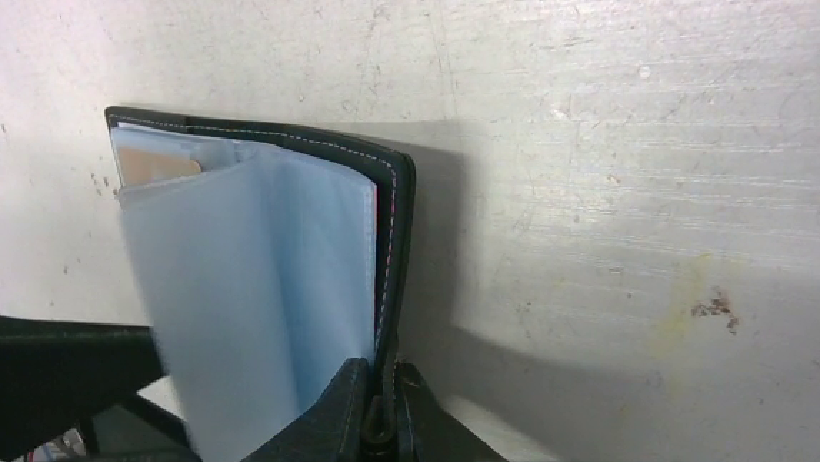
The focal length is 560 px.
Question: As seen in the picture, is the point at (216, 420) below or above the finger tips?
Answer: below

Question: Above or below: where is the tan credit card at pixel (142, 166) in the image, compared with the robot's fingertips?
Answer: above

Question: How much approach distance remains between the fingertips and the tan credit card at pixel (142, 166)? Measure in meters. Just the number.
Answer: 0.084

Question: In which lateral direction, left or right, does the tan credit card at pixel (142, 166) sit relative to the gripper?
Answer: left

